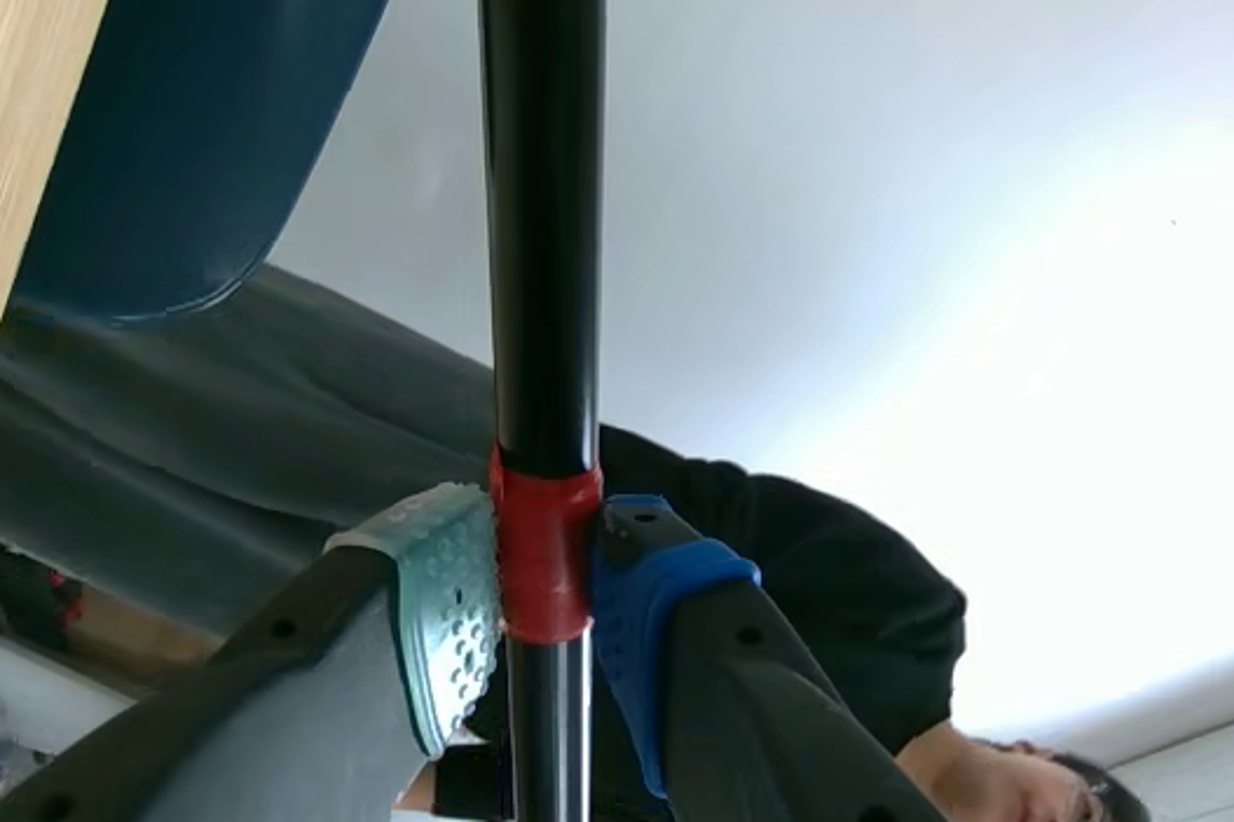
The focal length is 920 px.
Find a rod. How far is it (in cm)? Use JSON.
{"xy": [539, 223], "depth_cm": 10.1}
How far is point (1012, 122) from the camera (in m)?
1.217
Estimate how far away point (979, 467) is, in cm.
162.2
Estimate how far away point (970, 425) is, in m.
1.562
